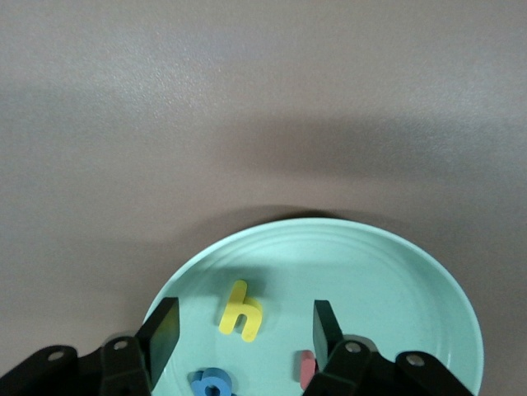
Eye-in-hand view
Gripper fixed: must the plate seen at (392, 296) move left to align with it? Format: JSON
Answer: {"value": true}
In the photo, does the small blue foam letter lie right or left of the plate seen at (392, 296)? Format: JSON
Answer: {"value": "left"}
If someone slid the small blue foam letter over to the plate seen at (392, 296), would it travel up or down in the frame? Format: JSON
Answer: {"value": "up"}
